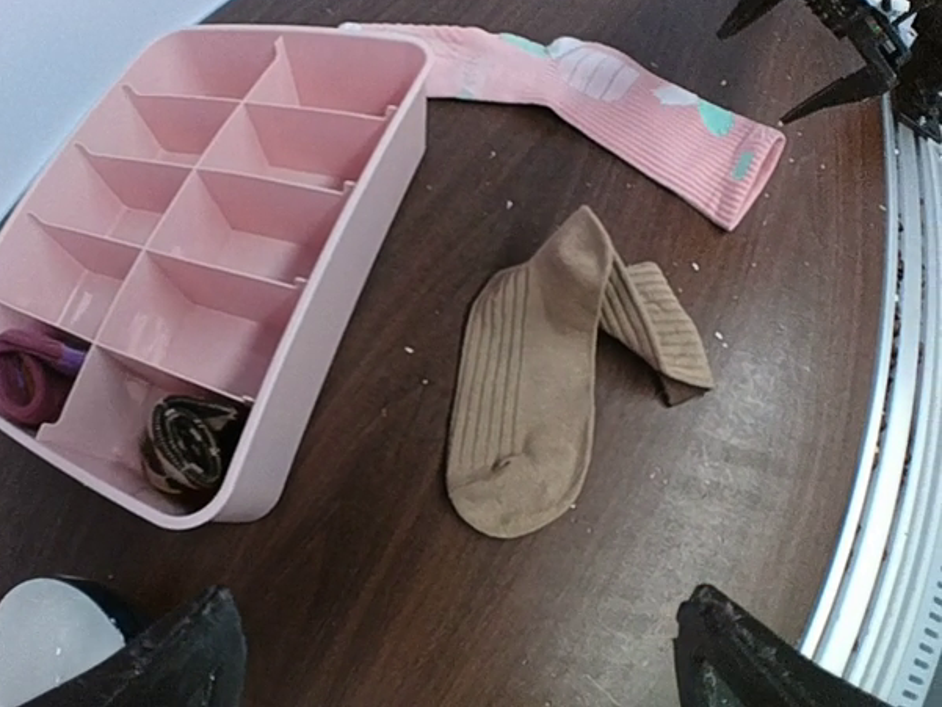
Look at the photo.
left-right and up-down from the gripper axis to the pink sock seen at [699, 149] (millimetres):
right by 176 / up by 80
jaw tips to the pink sock seen at [699, 149] forward along the approach axis (millimetres):
309
TCP to the magenta roll seen at [35, 369] along tool axis (millimetres):
123
